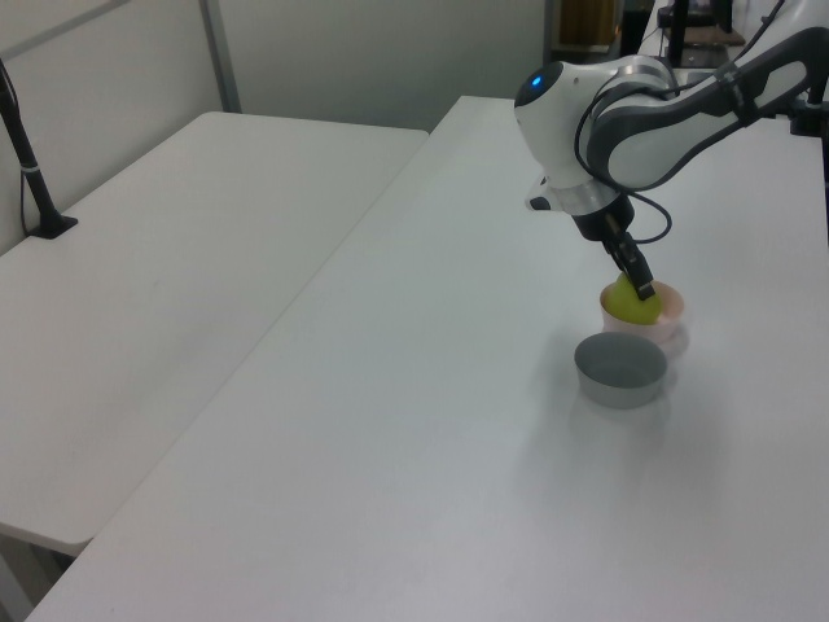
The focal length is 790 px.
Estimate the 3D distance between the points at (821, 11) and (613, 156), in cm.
23.2
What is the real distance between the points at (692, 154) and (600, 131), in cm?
10.0
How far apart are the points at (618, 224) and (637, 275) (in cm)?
7.3
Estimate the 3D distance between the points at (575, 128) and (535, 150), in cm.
5.6
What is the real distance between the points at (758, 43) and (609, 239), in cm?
30.8
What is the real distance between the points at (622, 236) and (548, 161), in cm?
15.3
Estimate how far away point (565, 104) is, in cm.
90.2
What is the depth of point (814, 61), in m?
0.767
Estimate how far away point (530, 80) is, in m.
0.927
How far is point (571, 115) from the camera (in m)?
0.910
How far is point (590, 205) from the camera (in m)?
0.981
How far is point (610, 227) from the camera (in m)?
1.010
